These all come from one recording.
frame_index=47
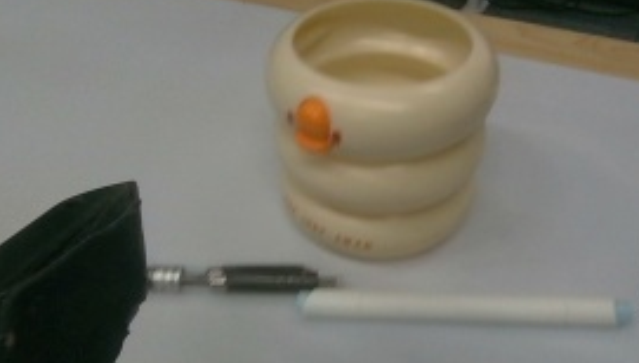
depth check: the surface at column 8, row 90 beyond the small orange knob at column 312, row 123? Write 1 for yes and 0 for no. 1
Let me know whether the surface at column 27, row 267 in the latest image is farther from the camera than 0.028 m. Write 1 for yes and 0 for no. 1
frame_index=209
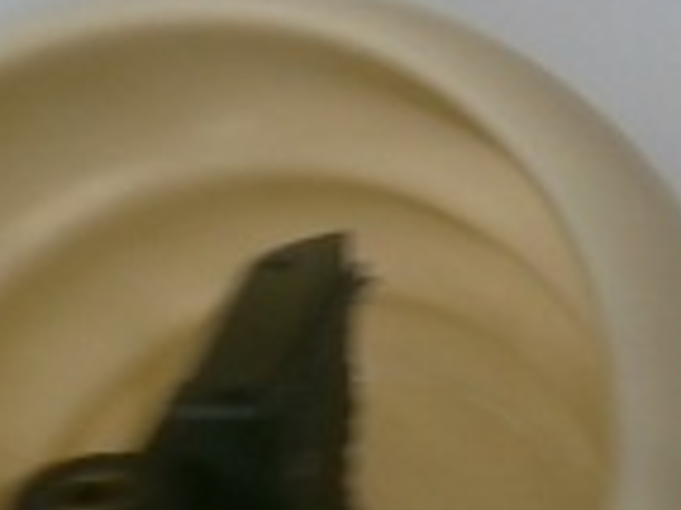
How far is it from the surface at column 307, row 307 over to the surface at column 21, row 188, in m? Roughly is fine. approx. 0.05 m
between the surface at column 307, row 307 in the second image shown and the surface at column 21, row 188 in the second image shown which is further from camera the surface at column 21, row 188 in the second image shown
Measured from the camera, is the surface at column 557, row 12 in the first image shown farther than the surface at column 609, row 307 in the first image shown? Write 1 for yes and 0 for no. 1
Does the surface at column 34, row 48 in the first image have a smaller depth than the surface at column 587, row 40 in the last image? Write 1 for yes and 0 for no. 0
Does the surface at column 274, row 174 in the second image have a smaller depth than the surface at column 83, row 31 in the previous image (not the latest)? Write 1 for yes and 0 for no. 1
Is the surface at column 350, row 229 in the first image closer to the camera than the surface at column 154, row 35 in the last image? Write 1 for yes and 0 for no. 0
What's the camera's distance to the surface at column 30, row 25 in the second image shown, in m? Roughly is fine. approx. 0.10 m
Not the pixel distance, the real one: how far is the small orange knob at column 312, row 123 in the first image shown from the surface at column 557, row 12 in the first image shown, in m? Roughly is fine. approx. 1.80 m
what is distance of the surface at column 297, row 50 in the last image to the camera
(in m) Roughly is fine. approx. 0.10 m
